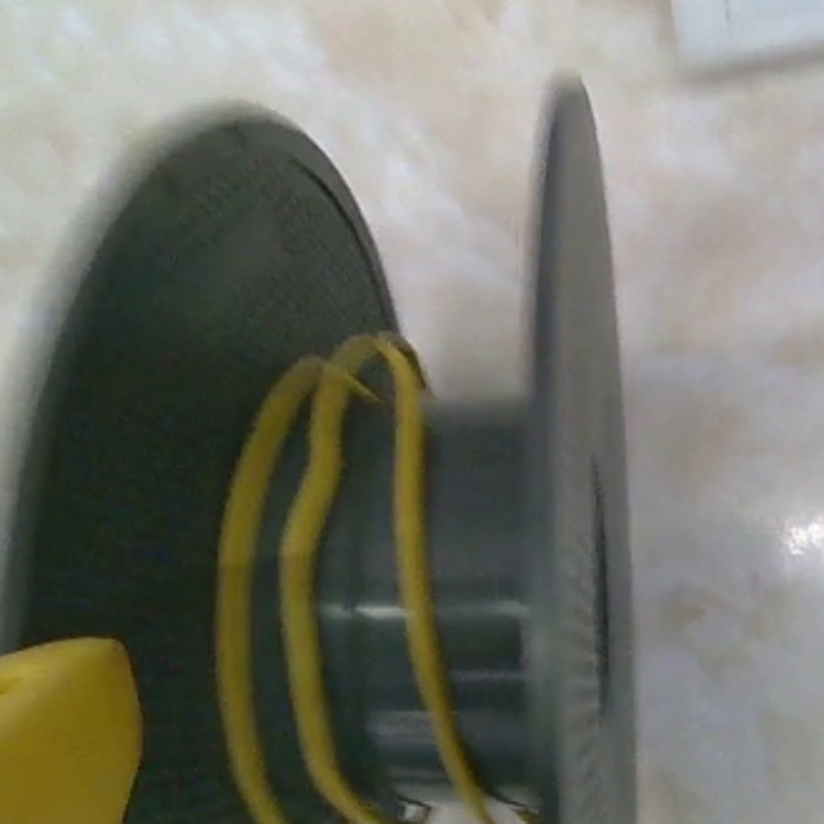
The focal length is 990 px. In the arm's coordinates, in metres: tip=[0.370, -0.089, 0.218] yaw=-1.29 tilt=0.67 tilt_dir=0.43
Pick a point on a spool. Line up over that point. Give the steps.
Spool: at (229, 269)
Where the gripper would land: (541, 683)
Gap right in the picture ≈ -0.063 m
Gap up in the picture ≈ 0.063 m
Picture right, in the arm's axes = (cos(yaw), sin(yaw)) = (cos(-1.29), sin(-1.29)) = (0.277, -0.961)
Picture up, in the arm's axes = (-sin(yaw), cos(yaw)) = (0.961, 0.277)
Move = gap right × picture right + gap up × picture up = -0.063 × (0.277, -0.961) + 0.063 × (0.961, 0.277) = (0.043, 0.078) m
New position = tip + move = (0.370, -0.089) + (0.043, 0.078) = (0.413, -0.011) m
Length of the move = √(0.043² + 0.078²) = 0.089 m
Already lined up (within 0.02 m)? 0.089 ≥ 0.02, so no
